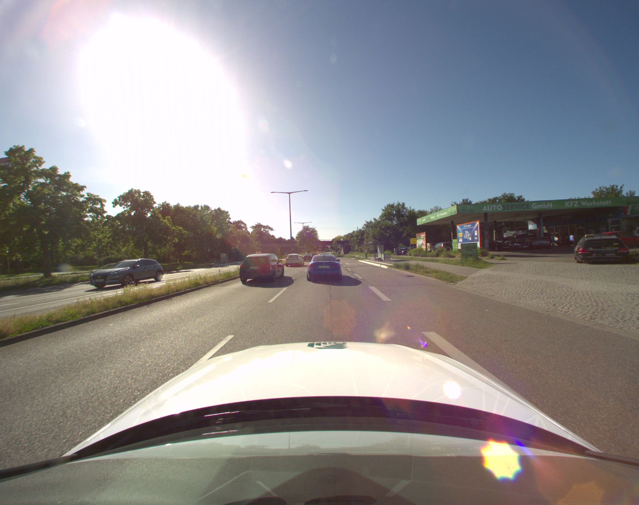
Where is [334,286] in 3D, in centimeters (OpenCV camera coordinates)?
(48, 157, 1067)

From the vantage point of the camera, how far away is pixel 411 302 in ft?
23.6

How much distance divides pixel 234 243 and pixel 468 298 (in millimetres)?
58246

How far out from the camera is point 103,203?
2486 centimetres

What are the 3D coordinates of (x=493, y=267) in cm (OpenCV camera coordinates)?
(1050, 102, 1477)

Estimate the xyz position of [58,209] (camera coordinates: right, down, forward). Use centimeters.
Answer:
(-2373, -366, 2141)

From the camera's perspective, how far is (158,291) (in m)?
8.42

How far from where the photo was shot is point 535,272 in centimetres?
1163

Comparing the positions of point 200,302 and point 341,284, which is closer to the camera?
point 200,302

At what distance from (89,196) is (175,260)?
38495 mm

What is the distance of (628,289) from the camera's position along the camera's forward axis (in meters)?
6.85

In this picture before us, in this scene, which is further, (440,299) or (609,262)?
(609,262)

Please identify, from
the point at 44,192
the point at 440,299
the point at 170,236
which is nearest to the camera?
the point at 440,299

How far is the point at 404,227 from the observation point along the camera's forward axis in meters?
62.0

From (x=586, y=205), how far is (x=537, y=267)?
77.8 feet

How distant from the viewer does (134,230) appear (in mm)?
31082

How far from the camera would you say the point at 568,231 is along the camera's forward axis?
33777mm

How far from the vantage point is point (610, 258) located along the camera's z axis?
39.5 feet

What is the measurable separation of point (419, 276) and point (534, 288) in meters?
5.90

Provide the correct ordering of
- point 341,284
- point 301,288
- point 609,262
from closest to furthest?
point 301,288, point 341,284, point 609,262

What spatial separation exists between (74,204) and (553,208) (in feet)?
168

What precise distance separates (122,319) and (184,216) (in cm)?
5286
